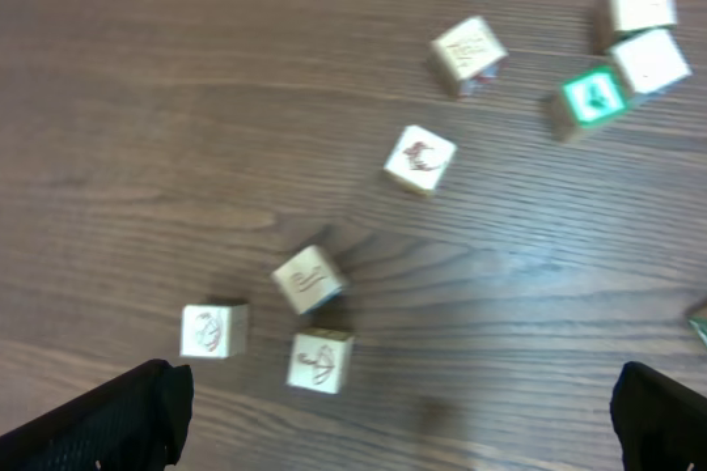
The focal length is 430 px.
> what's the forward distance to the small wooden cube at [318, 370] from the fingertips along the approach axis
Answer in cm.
11.5 cm along the approach axis.
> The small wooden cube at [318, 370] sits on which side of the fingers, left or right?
Looks like left.
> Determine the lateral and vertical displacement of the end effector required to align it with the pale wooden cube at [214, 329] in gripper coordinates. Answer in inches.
It's 4.0 in left and 3.5 in down in the gripper's frame.
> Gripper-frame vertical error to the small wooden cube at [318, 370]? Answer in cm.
You'd move 10.5 cm down.
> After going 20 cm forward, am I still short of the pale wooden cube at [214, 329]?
no
